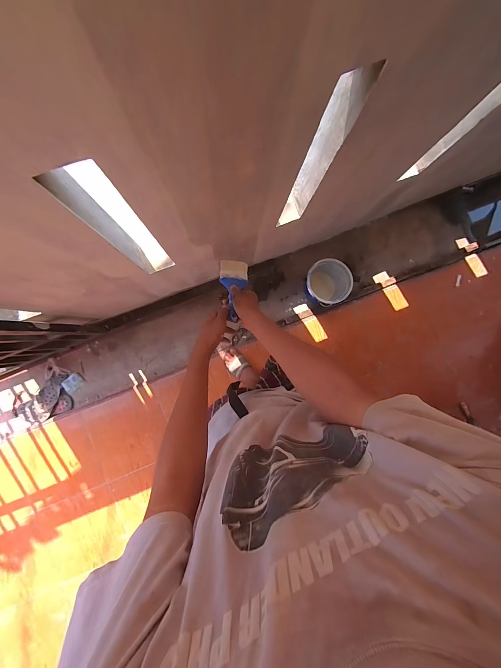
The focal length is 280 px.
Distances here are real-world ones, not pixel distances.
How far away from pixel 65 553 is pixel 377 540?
2.10 meters

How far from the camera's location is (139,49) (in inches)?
11.80

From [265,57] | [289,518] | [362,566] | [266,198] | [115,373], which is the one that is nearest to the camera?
[362,566]

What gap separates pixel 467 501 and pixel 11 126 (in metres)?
0.59

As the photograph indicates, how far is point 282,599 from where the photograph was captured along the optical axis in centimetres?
19.2

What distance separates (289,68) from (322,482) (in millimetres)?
536

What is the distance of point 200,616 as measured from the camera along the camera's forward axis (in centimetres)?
21.2

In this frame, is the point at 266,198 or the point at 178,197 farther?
the point at 266,198

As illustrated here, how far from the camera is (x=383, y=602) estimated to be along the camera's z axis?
6.67 inches

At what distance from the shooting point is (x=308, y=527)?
240 mm

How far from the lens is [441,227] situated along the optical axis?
1655 millimetres

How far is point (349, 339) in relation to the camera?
1592 mm

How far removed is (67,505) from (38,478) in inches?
8.63

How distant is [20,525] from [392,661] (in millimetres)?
2138

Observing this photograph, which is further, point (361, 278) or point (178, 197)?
point (361, 278)

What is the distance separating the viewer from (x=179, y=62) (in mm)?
329

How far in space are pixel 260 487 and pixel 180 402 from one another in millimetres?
205

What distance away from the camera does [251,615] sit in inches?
7.86

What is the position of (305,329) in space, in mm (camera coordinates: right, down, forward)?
(314, -27, 1578)

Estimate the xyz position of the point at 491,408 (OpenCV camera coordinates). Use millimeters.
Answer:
(1382, 426, 1580)

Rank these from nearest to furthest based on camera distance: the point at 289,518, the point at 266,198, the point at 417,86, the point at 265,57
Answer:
1. the point at 289,518
2. the point at 265,57
3. the point at 417,86
4. the point at 266,198

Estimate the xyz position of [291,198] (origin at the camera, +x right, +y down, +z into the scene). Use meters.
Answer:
(0.153, -0.509, 1.033)

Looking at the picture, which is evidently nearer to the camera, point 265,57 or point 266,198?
point 265,57
